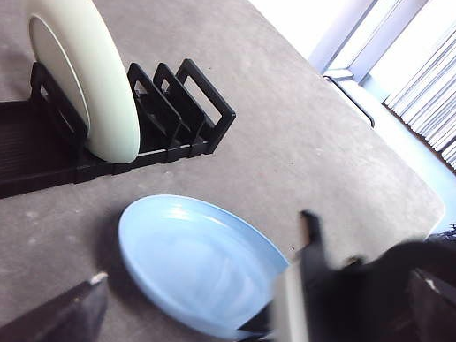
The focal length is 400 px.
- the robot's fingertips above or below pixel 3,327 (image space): above
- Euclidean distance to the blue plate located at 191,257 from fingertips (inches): 13
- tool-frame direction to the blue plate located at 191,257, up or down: down
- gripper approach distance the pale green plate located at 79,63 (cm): 25
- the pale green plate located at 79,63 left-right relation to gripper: left
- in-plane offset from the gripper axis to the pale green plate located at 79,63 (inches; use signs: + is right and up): -6, 2
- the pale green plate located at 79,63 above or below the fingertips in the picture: above
